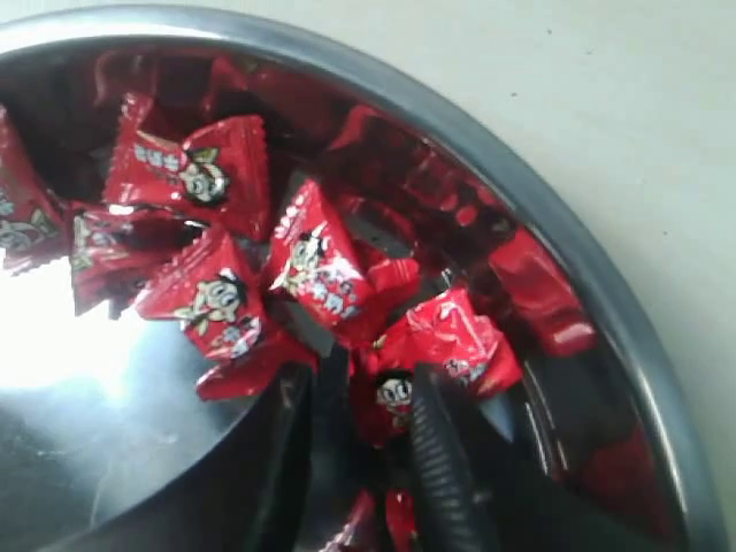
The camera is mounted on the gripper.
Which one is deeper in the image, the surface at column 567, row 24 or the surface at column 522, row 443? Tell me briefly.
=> The surface at column 567, row 24 is farther.
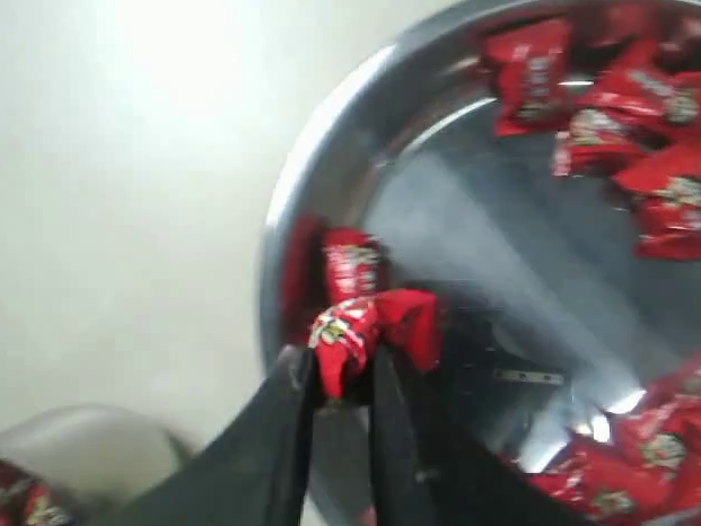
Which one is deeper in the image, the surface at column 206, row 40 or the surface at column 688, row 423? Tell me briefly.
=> The surface at column 206, row 40 is farther.
